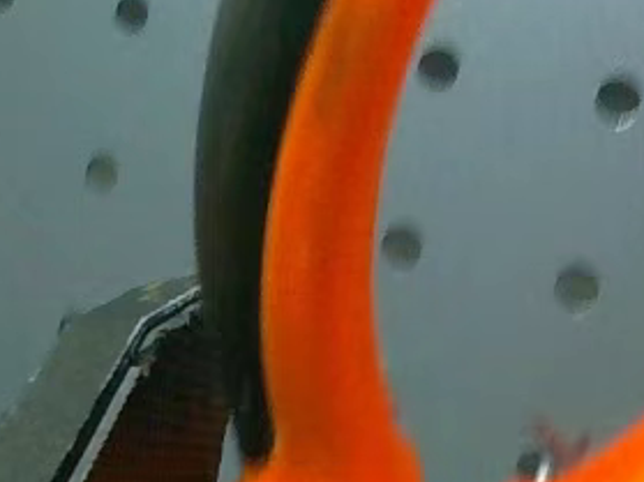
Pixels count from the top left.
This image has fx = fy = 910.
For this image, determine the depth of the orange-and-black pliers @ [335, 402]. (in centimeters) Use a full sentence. From where the picture was taken, the orange-and-black pliers @ [335, 402] is about 6.4 centimeters away.
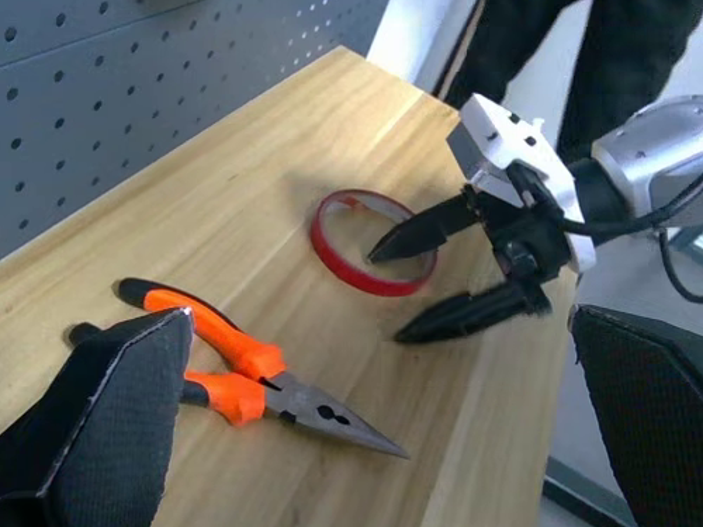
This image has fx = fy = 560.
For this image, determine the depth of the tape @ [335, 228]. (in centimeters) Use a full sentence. From where the picture was taken, the tape @ [335, 228] is about 35.6 centimeters away.
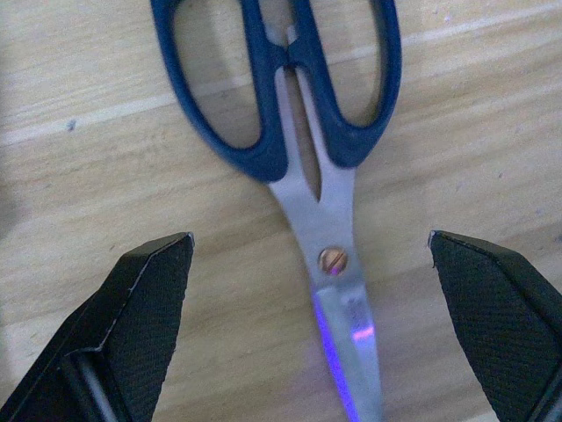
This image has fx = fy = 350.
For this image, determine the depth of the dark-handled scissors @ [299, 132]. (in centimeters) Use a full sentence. From where the picture was taken, the dark-handled scissors @ [299, 132] is about 12.2 centimeters away.
